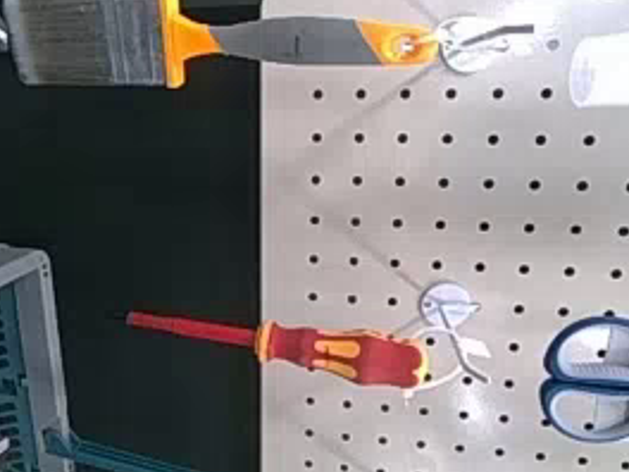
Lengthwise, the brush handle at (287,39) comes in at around 11.5 cm.
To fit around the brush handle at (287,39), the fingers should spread 2.2 cm.
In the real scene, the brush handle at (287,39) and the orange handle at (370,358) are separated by 18.1 cm, point to point.
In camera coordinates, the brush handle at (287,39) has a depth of 26.9 cm.
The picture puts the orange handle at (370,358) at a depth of 29.6 cm.
